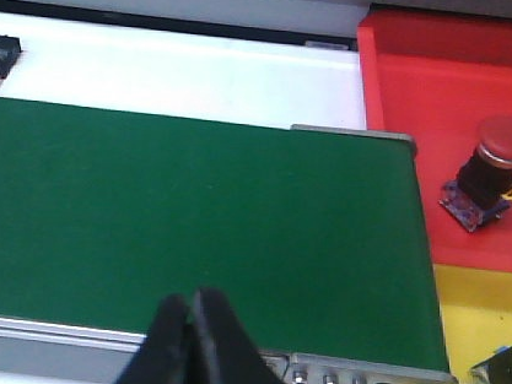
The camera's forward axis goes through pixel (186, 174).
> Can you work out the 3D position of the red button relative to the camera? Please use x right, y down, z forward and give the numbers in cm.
[19.8, -2.2, 37.2]
